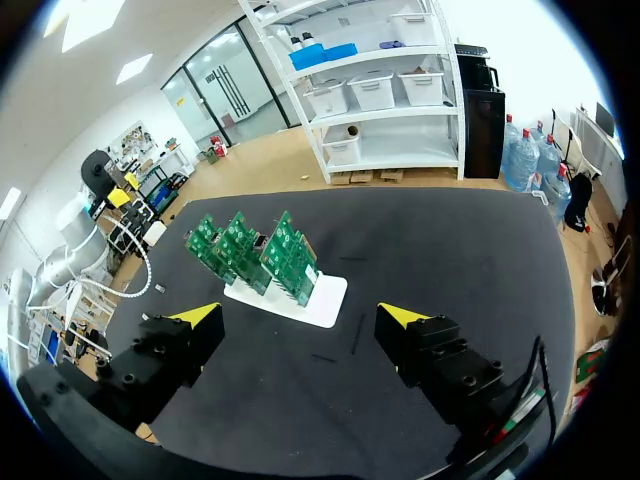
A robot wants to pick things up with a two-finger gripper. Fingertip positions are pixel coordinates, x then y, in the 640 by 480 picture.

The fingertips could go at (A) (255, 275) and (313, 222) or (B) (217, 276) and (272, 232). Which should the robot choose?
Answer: A

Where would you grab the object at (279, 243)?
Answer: [[264, 283], [295, 220]]

